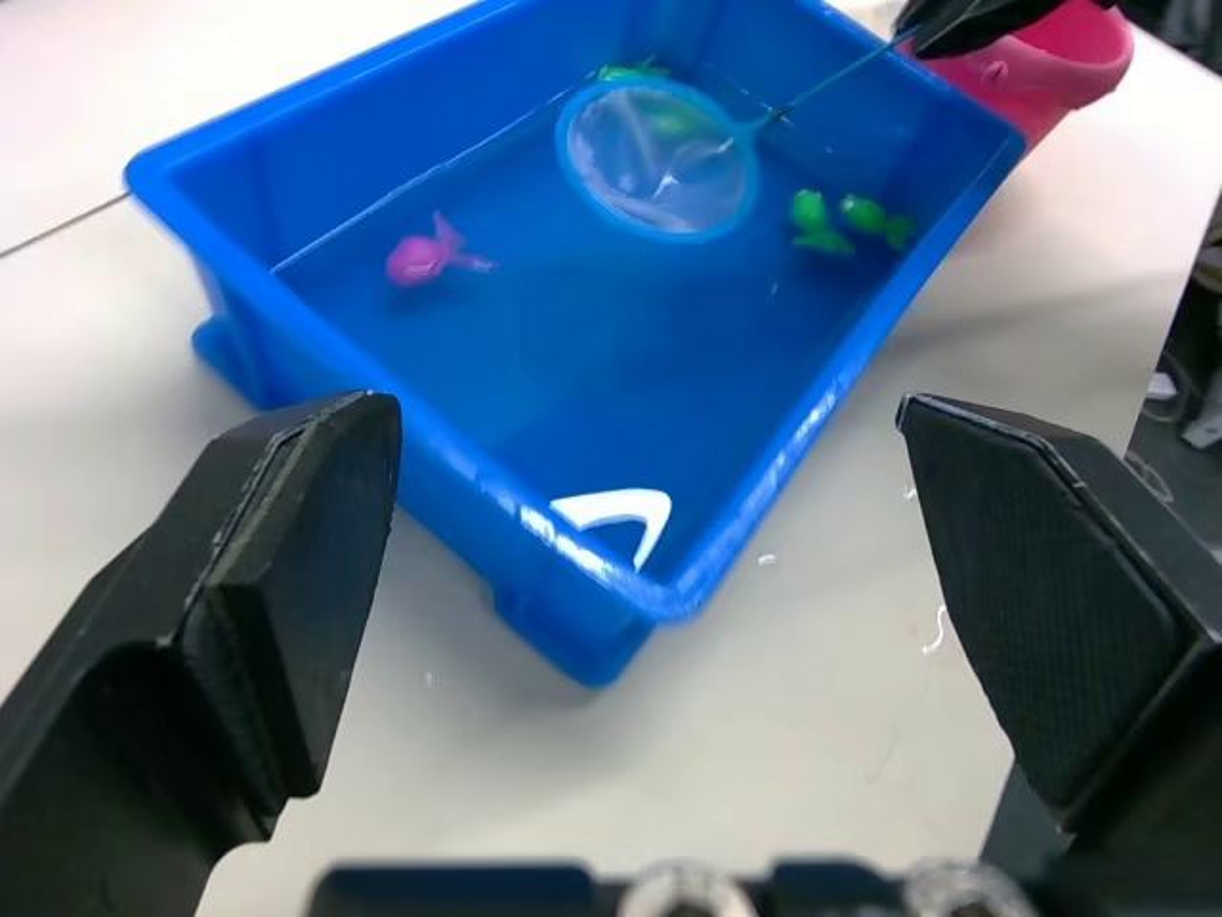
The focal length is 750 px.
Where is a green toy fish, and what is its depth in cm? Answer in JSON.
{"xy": [808, 211], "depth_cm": 34.2}
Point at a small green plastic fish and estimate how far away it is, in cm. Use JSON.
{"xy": [867, 214], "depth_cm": 34.8}
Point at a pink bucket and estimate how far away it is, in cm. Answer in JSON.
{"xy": [1058, 65], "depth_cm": 33.3}
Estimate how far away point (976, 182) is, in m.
0.299
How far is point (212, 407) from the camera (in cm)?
25.3
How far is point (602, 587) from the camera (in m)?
0.180
